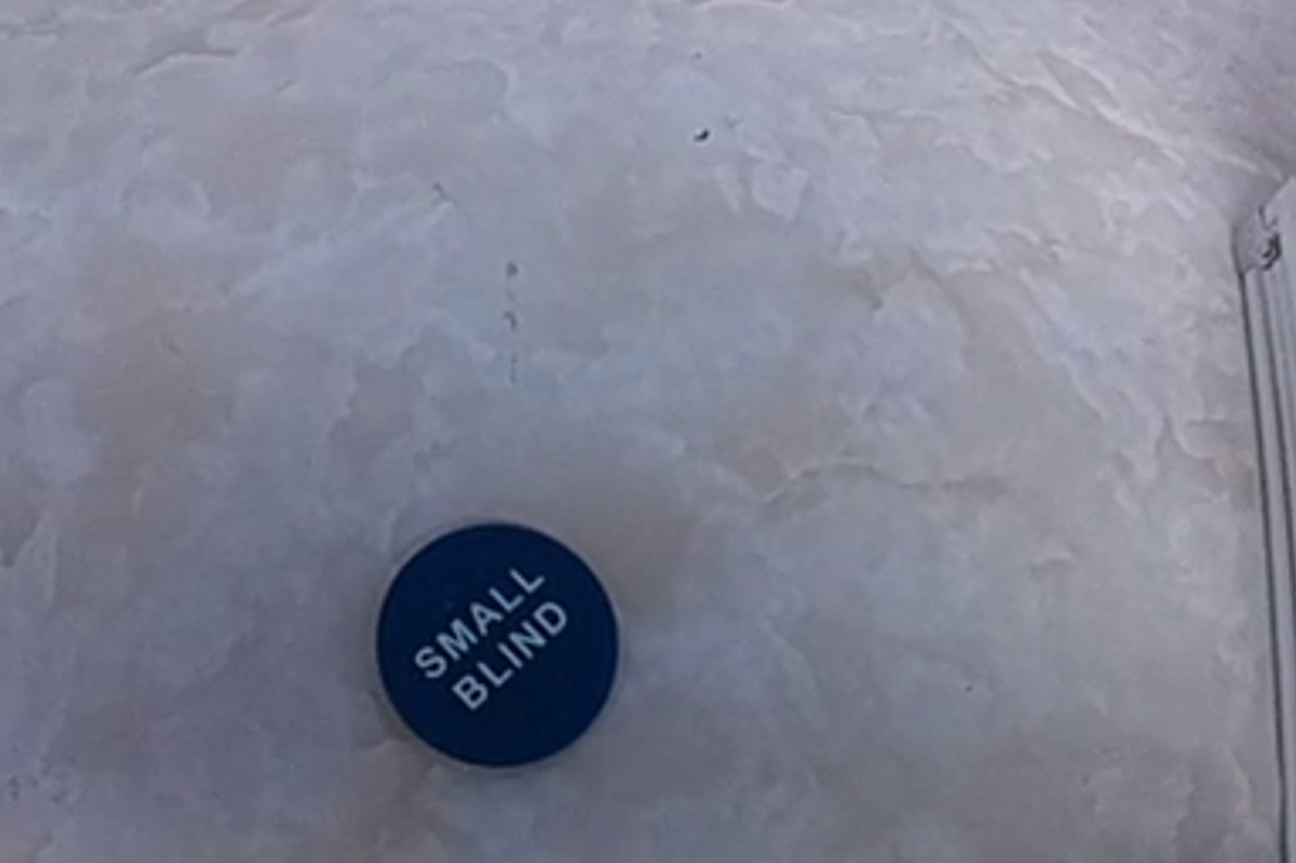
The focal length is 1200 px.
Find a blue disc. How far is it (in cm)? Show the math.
Position in the image: (499, 644)
Edge pixels: (377, 646), (617, 646)
Apparent span = 617 - 377 = 240 px
Physical span ~ 4.8 cm
Distance from the camera = focal length * physical span / apparent span = 1200 * 4.8 / 240 = 24.0 cm
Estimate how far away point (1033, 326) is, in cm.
29.5
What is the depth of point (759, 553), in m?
0.256
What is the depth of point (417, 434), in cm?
24.4
